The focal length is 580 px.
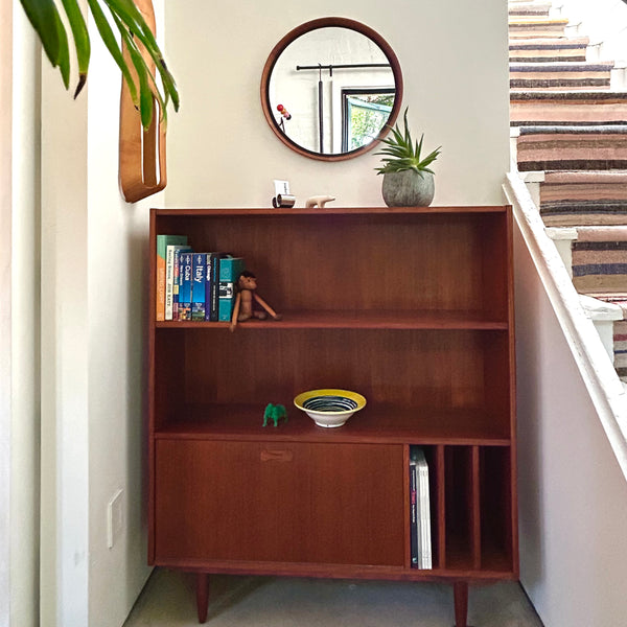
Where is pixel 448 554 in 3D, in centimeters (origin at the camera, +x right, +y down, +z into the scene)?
(41, 72, 173)

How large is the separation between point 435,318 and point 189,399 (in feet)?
3.02

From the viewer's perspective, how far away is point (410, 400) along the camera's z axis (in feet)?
6.64

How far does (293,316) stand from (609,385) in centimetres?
95

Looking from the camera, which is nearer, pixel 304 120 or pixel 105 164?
pixel 105 164

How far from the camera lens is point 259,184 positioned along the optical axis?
6.75 ft

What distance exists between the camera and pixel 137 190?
5.50ft

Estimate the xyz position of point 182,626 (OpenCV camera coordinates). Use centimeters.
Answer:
(-40, 94, 174)

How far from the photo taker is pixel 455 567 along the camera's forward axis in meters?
1.66

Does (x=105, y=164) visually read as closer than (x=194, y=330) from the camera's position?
Yes

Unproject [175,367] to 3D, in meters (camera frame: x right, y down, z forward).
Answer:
(-0.47, 0.18, 1.97)

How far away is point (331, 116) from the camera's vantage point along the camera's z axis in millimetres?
2023

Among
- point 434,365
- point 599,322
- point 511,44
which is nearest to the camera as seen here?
point 599,322

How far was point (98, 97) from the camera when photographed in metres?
1.52

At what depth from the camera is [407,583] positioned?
6.43 ft

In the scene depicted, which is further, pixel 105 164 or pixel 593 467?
pixel 105 164

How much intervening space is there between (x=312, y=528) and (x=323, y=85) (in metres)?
1.47

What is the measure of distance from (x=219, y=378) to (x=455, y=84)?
52.1 inches

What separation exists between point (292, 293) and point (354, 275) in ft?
0.75

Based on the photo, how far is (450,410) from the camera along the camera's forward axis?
1.99 meters

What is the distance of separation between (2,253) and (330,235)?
1058mm

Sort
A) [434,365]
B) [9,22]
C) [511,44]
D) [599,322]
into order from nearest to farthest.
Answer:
[9,22], [599,322], [434,365], [511,44]

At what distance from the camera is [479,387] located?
6.61ft
